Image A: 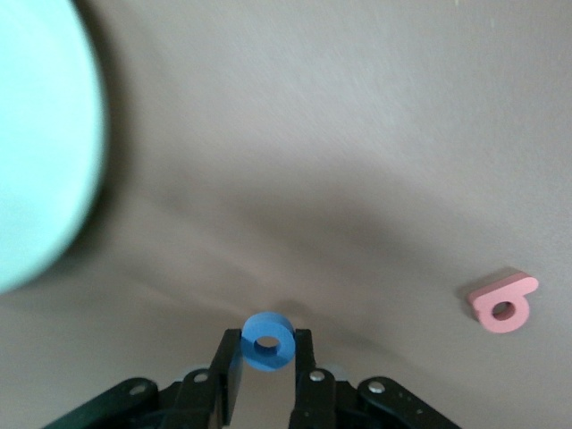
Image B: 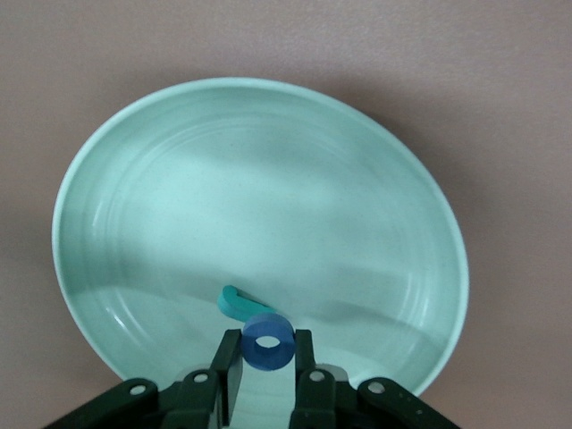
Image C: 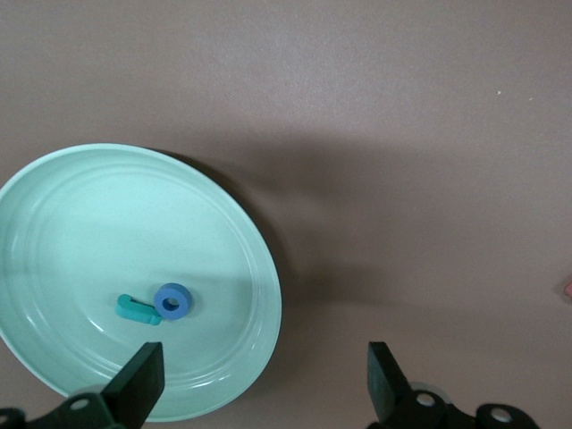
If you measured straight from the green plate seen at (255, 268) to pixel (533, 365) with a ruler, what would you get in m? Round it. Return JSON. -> {"value_m": 0.22}
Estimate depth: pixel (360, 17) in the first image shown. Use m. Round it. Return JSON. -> {"value_m": 0.16}
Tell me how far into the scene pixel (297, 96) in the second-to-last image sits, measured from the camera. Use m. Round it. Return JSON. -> {"value_m": 0.13}
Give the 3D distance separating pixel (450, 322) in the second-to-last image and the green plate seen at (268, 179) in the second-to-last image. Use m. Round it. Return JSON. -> {"value_m": 0.11}
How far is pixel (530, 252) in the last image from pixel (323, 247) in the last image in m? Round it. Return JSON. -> {"value_m": 0.14}
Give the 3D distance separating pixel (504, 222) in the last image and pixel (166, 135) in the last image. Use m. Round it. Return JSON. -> {"value_m": 0.22}
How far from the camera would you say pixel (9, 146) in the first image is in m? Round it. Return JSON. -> {"value_m": 0.18}
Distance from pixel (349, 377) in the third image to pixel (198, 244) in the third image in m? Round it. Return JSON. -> {"value_m": 0.15}
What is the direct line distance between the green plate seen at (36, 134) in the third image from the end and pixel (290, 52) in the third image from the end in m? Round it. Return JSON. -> {"value_m": 0.14}
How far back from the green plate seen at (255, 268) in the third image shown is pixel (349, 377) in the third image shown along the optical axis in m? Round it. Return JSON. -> {"value_m": 0.04}
